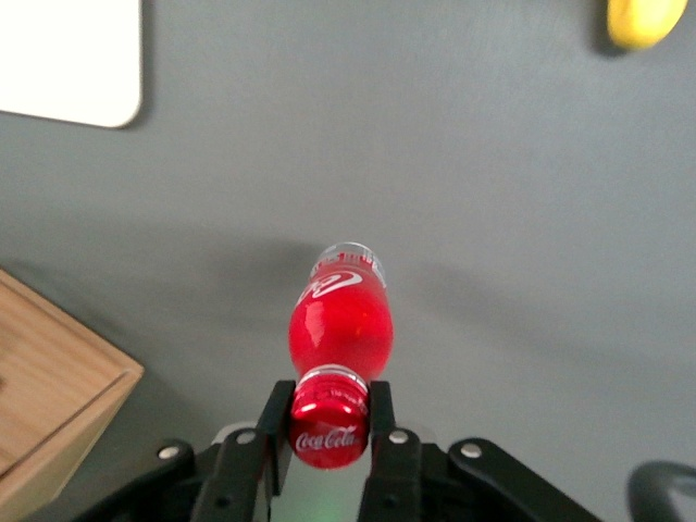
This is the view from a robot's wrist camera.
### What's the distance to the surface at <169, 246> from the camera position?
roughly 454 mm

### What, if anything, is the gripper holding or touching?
It is holding a Coca-Cola bottle by the cap end.

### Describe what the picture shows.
A robot gripper is over a grey surface with a red Coca-Cola bottle between its fingers, a wooden object at the left, a white object with a rounded corner at the top left and a yellow object at the top right.

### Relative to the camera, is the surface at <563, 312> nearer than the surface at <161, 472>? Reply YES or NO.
NO

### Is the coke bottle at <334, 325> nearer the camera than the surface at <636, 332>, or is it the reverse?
the coke bottle at <334, 325>

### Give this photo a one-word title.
Workspace

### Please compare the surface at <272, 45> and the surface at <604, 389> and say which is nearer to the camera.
the surface at <272, 45>

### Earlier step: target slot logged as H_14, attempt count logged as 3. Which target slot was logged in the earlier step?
Slot H_14

